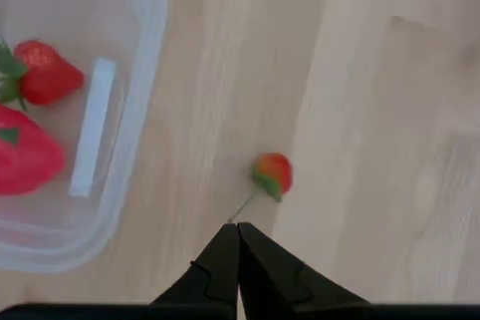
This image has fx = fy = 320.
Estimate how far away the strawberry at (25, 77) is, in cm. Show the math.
Real size ≈ 3.4 cm
Edges: (11, 101), (45, 44)
Size in pixels = √((45 − 11)² + (101 − 44)²) = 66 px
Depth = focal length × real size / size in pixels = 320 × 3.4 / 66 = 16.5 cm
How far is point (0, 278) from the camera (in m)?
0.19
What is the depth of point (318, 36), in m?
0.21
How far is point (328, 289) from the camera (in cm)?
6.3
